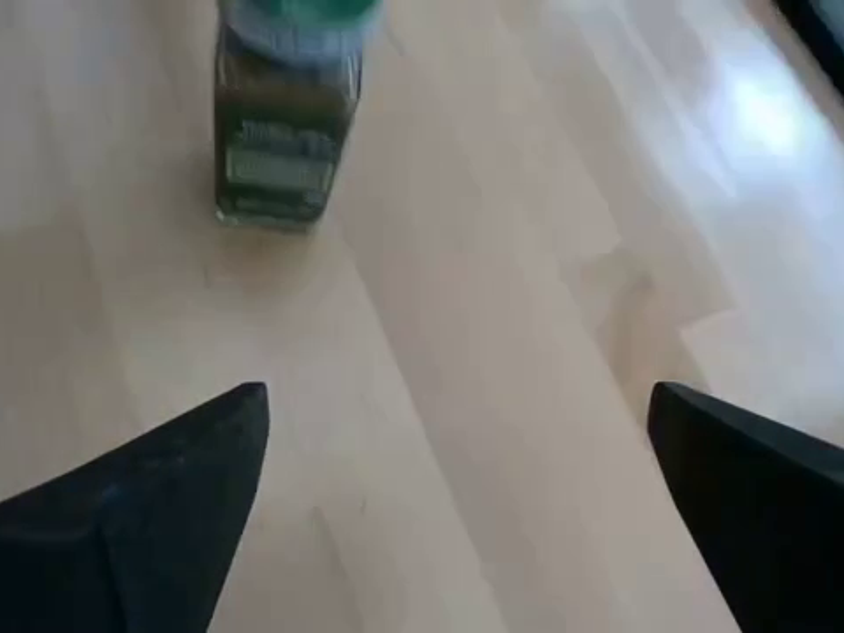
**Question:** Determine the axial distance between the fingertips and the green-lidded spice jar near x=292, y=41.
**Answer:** about 65 millimetres

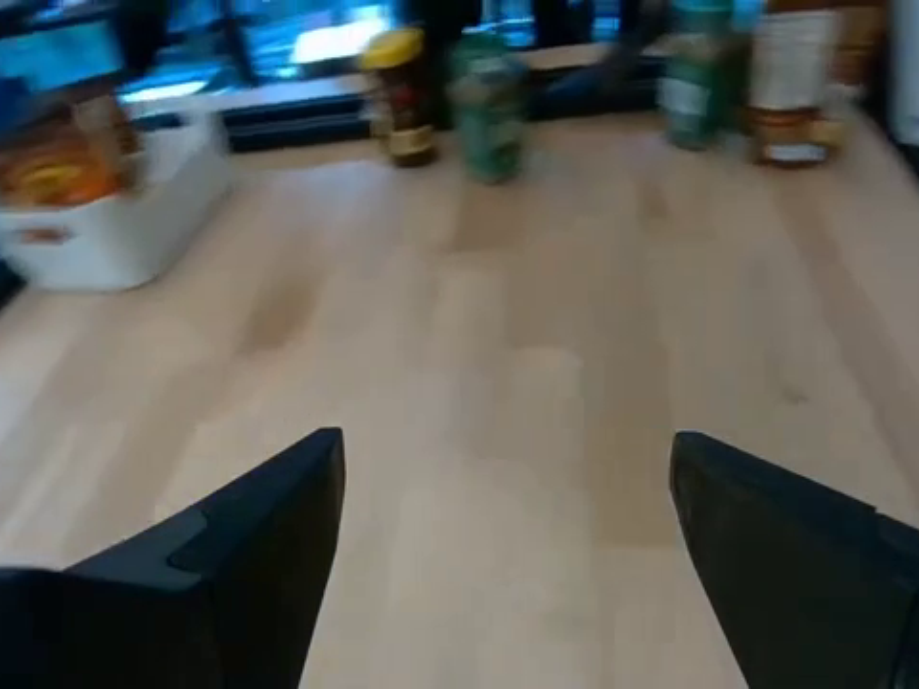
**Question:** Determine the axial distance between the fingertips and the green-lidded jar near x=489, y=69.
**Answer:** about 406 millimetres

